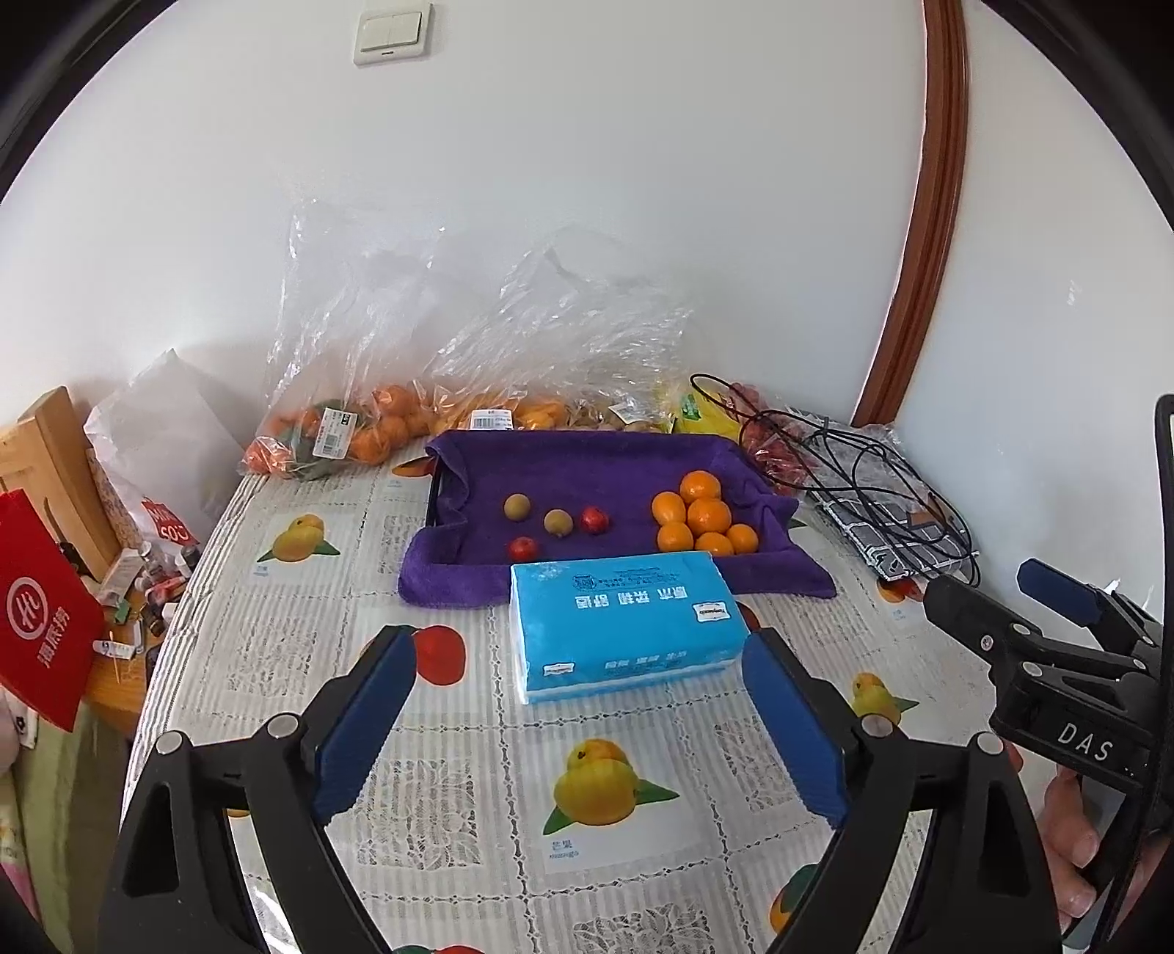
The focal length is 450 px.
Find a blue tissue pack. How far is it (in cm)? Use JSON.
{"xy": [605, 624], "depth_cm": 27.9}
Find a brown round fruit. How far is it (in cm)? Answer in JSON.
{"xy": [556, 521], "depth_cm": 40.6}
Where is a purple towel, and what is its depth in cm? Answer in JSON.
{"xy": [629, 468], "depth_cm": 51.4}
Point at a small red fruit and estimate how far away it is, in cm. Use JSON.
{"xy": [593, 521], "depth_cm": 41.2}
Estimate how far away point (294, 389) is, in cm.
36.2
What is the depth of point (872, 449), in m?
0.56
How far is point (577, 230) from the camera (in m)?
0.39
